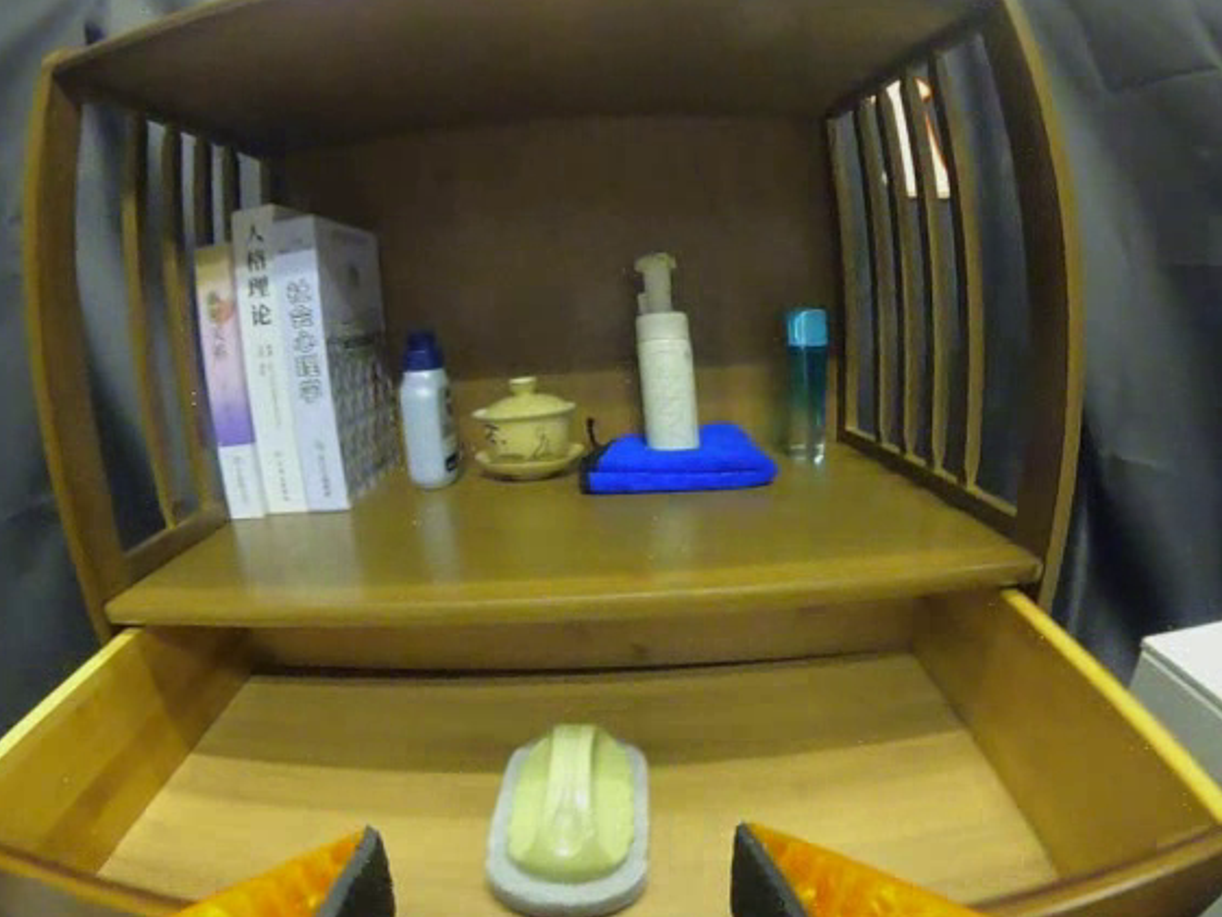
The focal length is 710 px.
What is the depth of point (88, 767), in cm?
30.4
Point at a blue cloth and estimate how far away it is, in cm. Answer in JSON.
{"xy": [728, 465], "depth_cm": 50.0}
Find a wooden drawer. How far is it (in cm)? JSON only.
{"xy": [950, 754], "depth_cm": 34.7}
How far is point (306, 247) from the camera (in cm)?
45.1
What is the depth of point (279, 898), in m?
0.109
